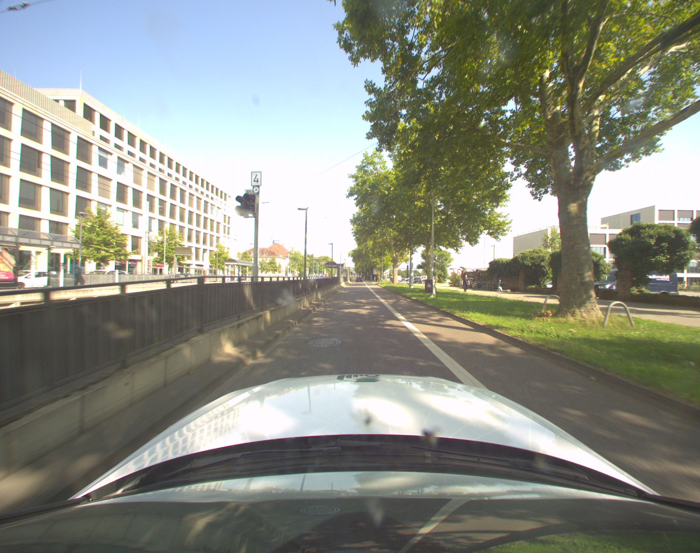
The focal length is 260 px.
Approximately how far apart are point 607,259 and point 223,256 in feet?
191

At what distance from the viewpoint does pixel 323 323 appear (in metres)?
8.81

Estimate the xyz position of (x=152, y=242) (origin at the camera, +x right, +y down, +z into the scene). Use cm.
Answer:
(-3060, -492, 3962)

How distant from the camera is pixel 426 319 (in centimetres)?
911

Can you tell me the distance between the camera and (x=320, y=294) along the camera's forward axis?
17.7m

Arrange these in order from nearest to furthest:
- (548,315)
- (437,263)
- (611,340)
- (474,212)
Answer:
1. (611,340)
2. (548,315)
3. (474,212)
4. (437,263)

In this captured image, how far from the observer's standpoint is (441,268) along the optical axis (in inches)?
2539

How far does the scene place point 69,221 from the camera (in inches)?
1271

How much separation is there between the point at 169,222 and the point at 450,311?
56.4m

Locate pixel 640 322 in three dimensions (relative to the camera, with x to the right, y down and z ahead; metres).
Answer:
(8.15, 1.35, 7.48)

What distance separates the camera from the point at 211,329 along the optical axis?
15.1 feet

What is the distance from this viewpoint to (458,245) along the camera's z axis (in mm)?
26154

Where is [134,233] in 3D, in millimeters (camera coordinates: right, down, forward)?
(-35102, -6505, 41775)

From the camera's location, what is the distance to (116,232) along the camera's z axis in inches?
1167

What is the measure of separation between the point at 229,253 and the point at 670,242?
199ft

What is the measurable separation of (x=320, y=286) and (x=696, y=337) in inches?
634

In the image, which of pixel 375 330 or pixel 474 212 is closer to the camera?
pixel 375 330

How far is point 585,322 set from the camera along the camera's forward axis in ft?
23.3

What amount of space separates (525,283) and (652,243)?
1075cm

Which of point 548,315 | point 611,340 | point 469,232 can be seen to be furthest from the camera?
point 469,232

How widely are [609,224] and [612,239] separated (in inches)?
2966

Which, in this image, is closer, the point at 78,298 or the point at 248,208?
the point at 248,208
